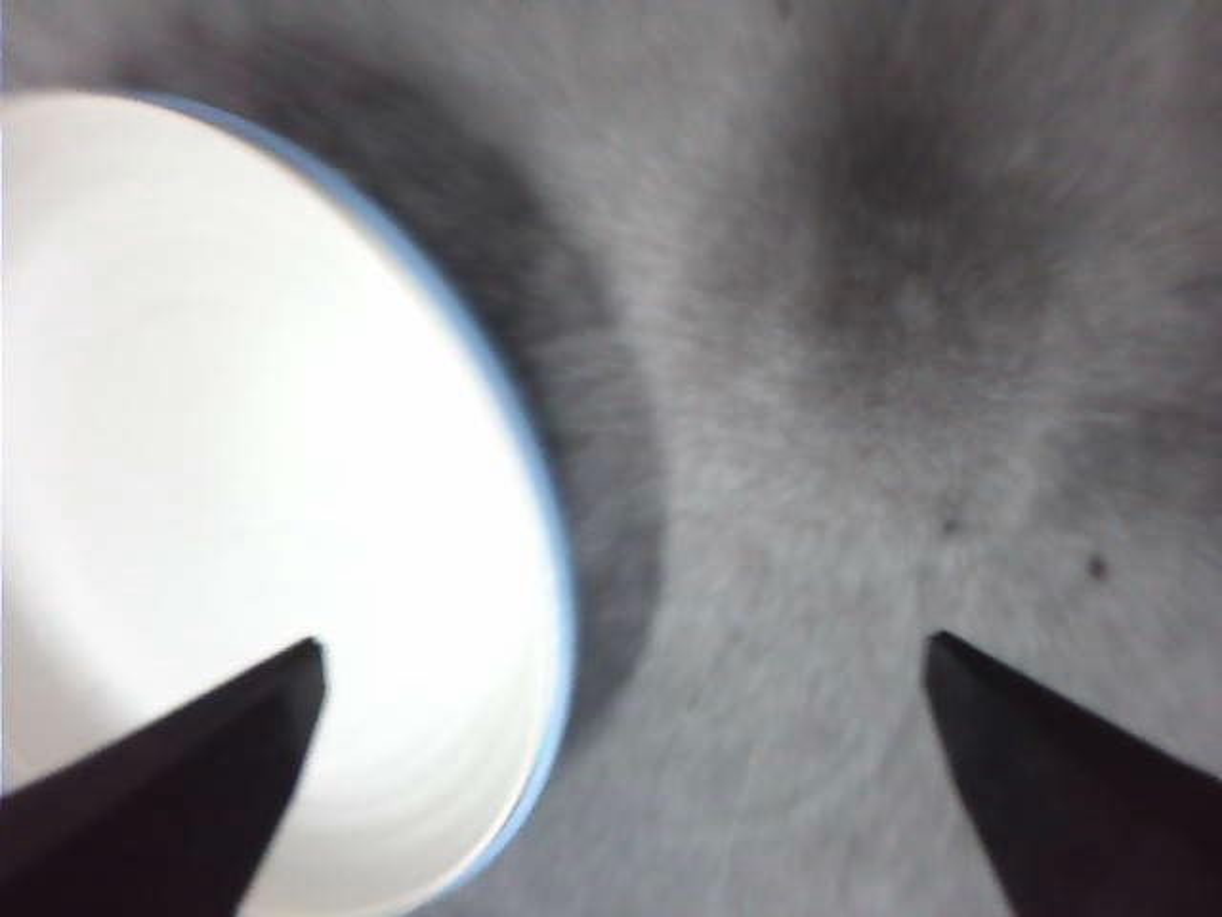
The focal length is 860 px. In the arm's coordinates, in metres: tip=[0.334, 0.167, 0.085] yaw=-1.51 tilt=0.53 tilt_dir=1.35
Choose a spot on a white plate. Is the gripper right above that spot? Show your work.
White plate: pixel (212, 518)
Going straight down, the gripper lands at: (776, 543)
Gap right in the image: about -0.151 m
Gap up in the image: about -0.015 m (measured in the arm's xy plane; from this camera angle, the point appears above the landing spot)
Image right, in the arm's axes = (cos(yaw), sin(yaw)) = (cos(-1.51), sin(-1.51)) = (0.061, -0.998)
Image up, in the arm's axes = (-sin(yaw), cos(yaw)) = (0.998, 0.061)
Move = gap right * image right + gap up * image up = -0.151 * (0.061, -0.998) + (-0.015) * (0.998, 0.061) = (-0.024, 0.150) m
New position = tip + move = (0.334, 0.167) + (-0.024, 0.150) = (0.310, 0.317) m
Length of the move = sqrt((-0.024)^2 + 0.150^2) = 0.152 m
Lined up (within 0.02 m)? 0.152 >= 0.02, so no
